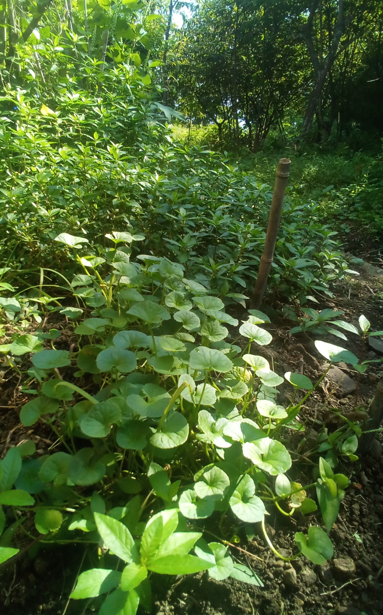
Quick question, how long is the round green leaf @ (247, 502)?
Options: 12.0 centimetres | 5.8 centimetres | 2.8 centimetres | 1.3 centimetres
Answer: 5.8 centimetres
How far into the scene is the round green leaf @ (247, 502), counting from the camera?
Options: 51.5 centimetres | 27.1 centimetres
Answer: 51.5 centimetres
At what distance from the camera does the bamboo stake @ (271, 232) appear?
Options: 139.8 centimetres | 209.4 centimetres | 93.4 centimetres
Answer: 93.4 centimetres
